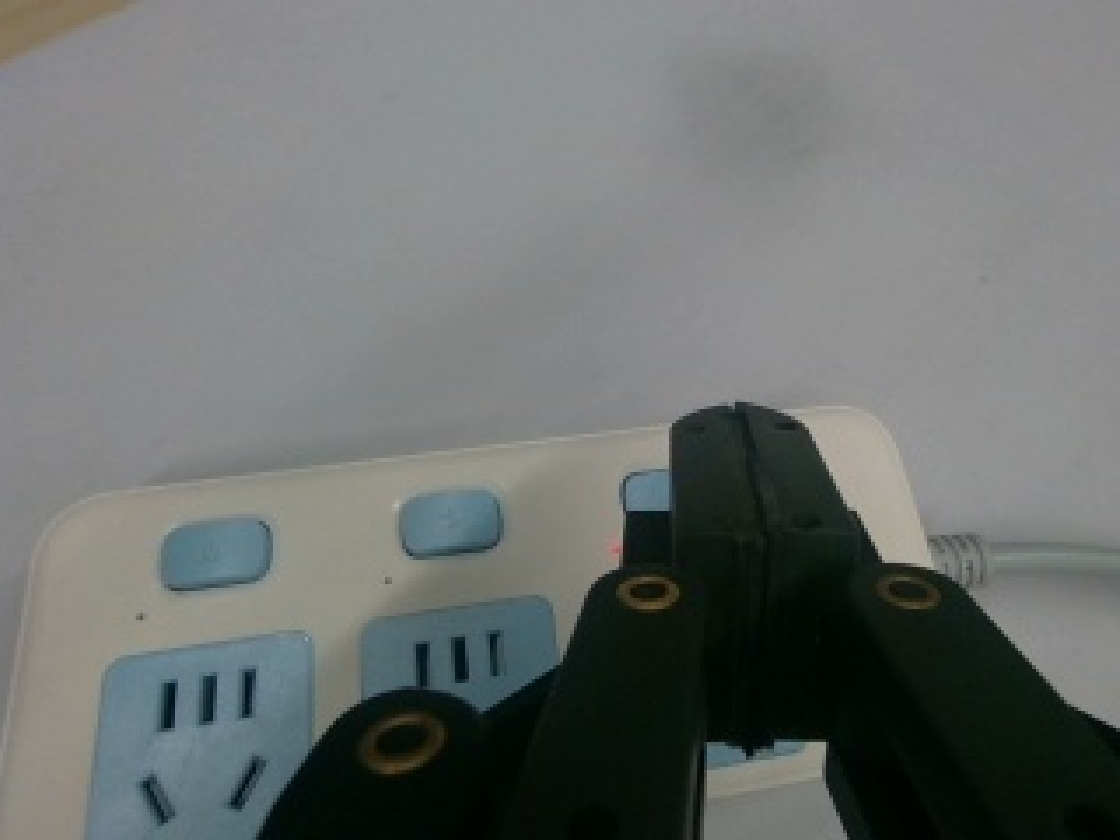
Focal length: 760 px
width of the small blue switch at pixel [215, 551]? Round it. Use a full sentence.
The true width of the small blue switch at pixel [215, 551] is 0.01m.
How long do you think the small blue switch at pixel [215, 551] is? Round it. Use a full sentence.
Judging from the image, the small blue switch at pixel [215, 551] is about 0.02m long.
